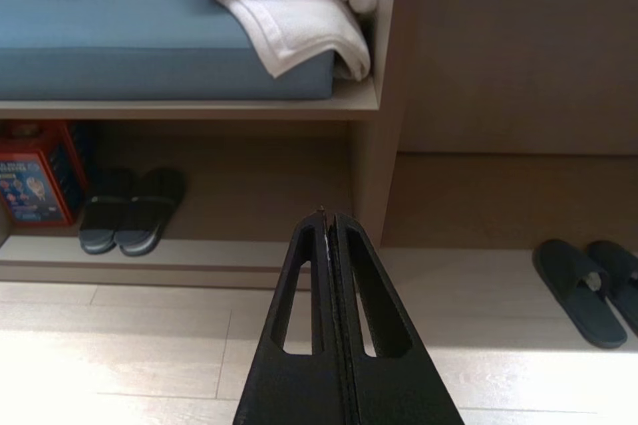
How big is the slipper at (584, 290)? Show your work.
True size ≈ 25.7 cm
Opposite edges: (549, 241), (623, 343)
Apparent size = √((623 - 549)² + (343 - 241)²) = 126 px
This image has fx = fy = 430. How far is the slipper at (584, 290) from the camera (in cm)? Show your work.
Depth = focal length × true size / apparent size = 430 × 25.7 / 126 = 87.7 cm
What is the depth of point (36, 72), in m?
0.644
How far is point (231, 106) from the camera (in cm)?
65.5
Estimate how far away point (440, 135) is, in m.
1.232
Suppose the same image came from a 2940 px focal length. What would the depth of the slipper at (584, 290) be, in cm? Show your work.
Depth = focal length × true size / apparent size = 2940 × 25.7 / 126 = 599.7 cm
